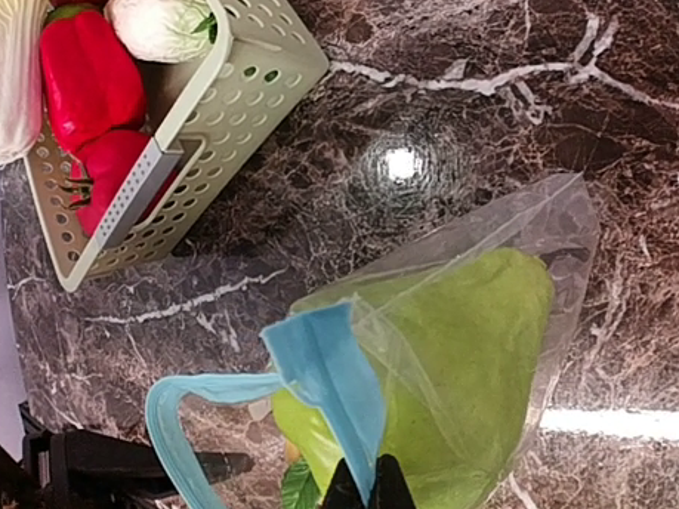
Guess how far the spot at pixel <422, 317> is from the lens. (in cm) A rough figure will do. 11 centimetres
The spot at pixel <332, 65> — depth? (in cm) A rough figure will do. 25 centimetres
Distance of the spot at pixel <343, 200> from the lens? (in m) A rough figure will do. 0.26 metres
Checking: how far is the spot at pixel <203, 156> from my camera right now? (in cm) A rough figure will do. 26 centimetres
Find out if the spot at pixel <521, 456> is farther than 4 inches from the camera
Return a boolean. true
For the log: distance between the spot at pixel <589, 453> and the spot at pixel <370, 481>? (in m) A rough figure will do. 0.16 metres
